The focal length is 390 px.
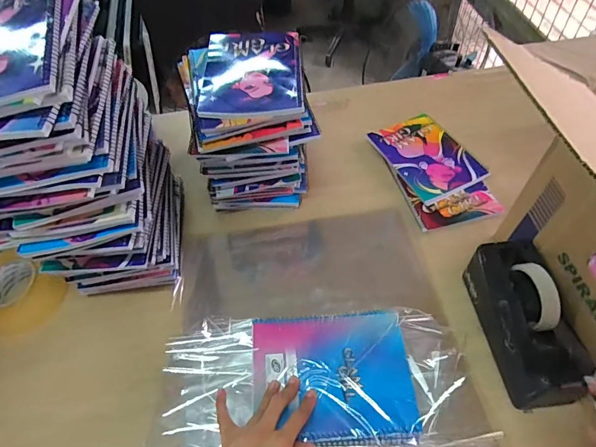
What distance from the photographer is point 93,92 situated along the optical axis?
446mm

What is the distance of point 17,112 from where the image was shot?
1.117 ft

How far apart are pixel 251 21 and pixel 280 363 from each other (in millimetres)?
2224

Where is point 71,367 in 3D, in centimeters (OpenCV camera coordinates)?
(-35.5, 22.6, 61.5)

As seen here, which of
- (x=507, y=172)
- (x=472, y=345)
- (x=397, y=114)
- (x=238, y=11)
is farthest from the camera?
(x=238, y=11)

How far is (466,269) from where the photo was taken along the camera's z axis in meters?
0.63

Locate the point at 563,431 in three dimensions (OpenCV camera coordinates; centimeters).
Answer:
(33.5, 26.2, 50.0)

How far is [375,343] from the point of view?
521mm

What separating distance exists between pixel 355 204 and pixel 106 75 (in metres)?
0.45

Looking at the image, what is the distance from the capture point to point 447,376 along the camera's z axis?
1.837ft

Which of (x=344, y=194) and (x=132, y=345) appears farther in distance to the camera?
(x=344, y=194)

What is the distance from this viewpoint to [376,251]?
667 millimetres

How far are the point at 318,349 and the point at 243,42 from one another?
1.645ft

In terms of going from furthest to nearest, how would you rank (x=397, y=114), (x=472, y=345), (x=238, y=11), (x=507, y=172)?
1. (x=238, y=11)
2. (x=397, y=114)
3. (x=507, y=172)
4. (x=472, y=345)

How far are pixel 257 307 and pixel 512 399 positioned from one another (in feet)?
1.25

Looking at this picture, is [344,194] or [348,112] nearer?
[344,194]

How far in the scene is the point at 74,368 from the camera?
24.17 inches

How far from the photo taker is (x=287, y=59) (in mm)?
621

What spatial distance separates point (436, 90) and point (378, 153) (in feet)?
0.88

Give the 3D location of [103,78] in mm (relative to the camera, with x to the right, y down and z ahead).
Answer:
(-225, -168, 454)

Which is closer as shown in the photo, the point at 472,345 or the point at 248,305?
the point at 472,345

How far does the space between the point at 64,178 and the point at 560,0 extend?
1.59m

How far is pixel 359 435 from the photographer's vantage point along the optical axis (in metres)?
0.46
